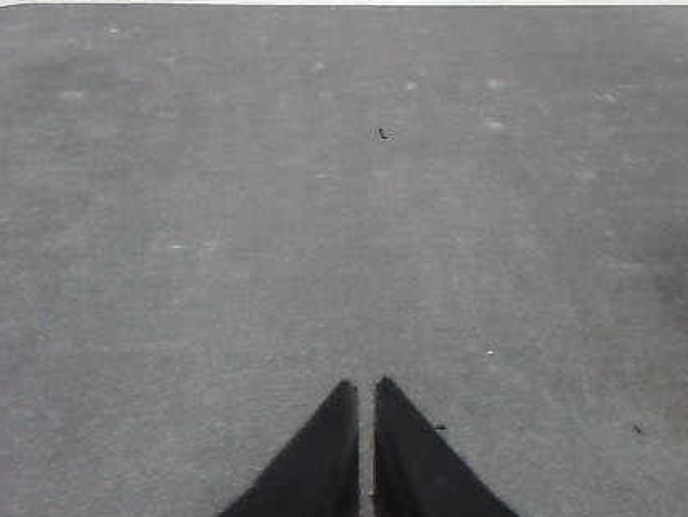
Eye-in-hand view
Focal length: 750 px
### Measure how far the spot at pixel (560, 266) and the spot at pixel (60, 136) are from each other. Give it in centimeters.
30.9

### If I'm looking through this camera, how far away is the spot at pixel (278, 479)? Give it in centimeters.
9.1

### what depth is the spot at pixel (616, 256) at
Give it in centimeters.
36.8

